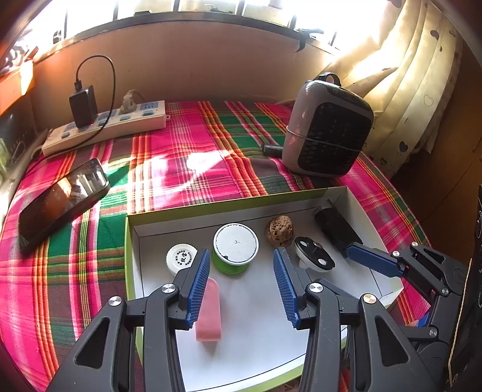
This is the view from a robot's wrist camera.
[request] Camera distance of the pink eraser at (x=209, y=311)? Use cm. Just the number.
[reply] 10.8
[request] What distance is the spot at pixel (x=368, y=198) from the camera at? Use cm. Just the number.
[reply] 26.0
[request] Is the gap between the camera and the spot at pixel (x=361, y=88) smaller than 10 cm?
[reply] no
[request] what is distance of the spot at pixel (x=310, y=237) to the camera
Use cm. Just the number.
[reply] 18.8
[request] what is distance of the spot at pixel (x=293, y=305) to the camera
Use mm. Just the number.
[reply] 71
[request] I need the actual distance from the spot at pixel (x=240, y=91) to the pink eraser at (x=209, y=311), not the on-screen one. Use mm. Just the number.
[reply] 457
